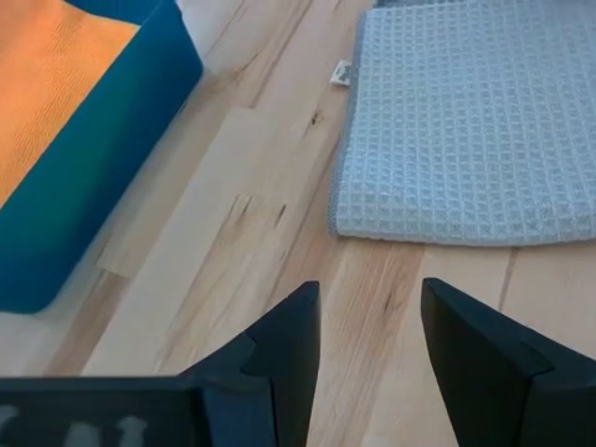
The vertical direction in the image that takes the gripper toward the orange towel at (22, 51) is up.
Looking at the orange towel at (22, 51), you'd find the gripper off to the right in this shot.
The correct sideways move for the gripper to line up with the teal tray at (6, 277) is to the left.
Looking at the image, the orange towel at (22, 51) is positioned relative to the teal tray at (6, 277) in this vertical direction: up.
